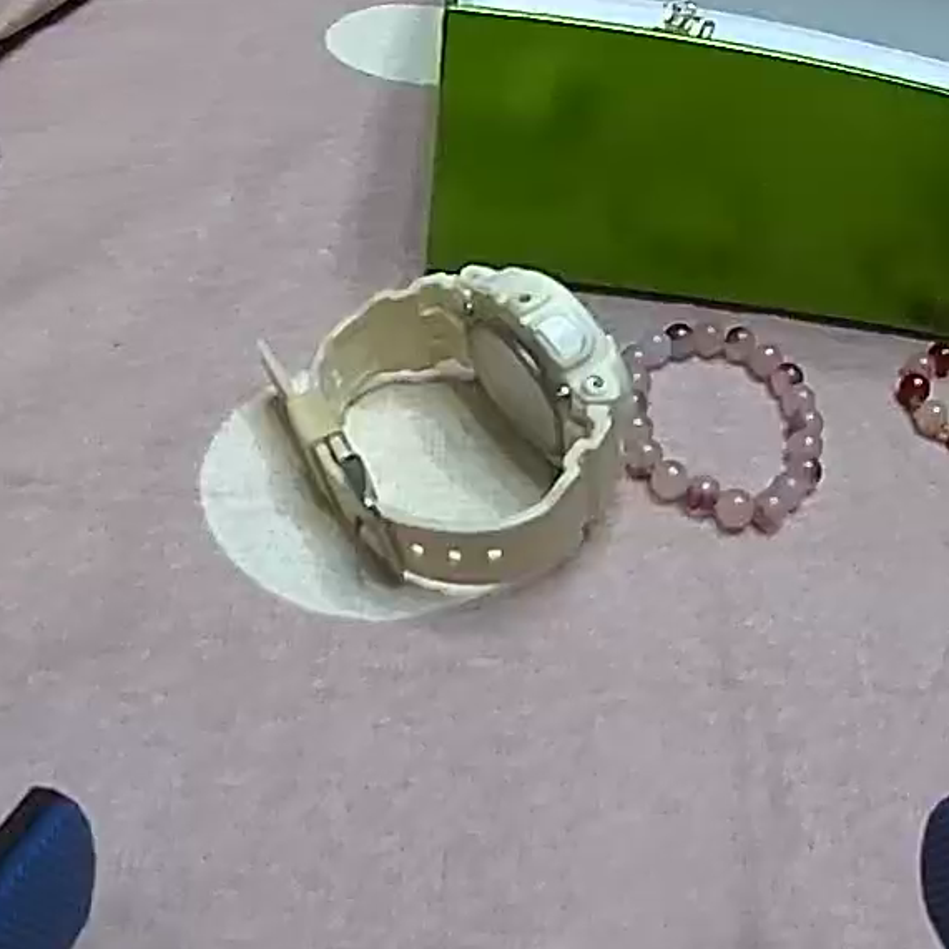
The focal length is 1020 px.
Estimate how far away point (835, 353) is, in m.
0.253
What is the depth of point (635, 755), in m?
0.176
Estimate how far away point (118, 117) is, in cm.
29.0
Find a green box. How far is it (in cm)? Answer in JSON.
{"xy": [933, 120], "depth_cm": 20.8}
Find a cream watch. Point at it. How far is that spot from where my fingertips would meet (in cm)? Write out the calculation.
Where the fingertips would meet: at (501, 769), depth ≈ 13.1 cm
Cream watch: at (507, 331), depth ≈ 19.4 cm
Ahead = object depth − fingertip depth = 19.4 − 13.1 = 6.3 cm
Right of the fingertips ≈ 0.1 cm
Down from the fingertips ≈ -6.8 cm
Straight-line distance = √(ahead² + right² + down²) = √(6.3² + 0.1² + (-6.8)²) = 9.3 cm
